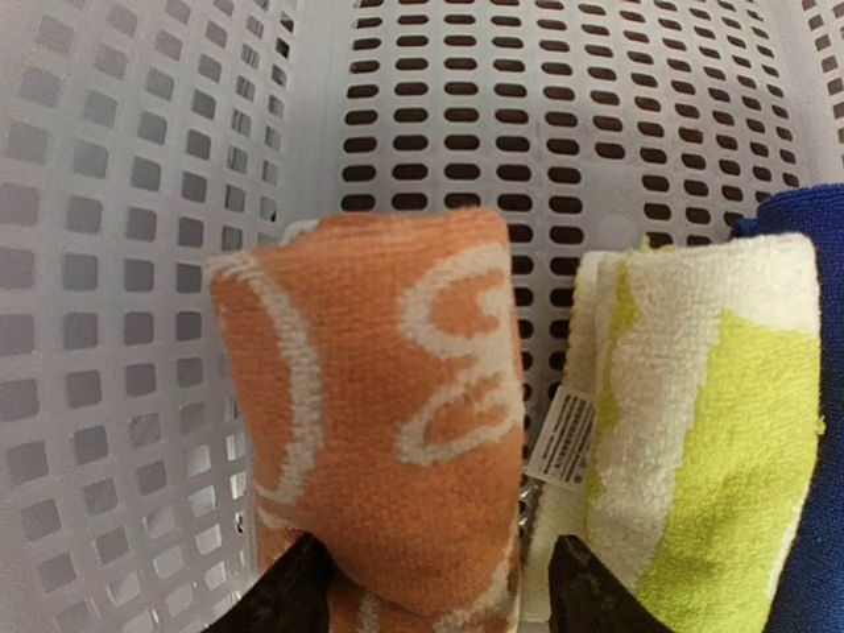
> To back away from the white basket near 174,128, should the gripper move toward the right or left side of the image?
right
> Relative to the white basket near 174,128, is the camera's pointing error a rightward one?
yes
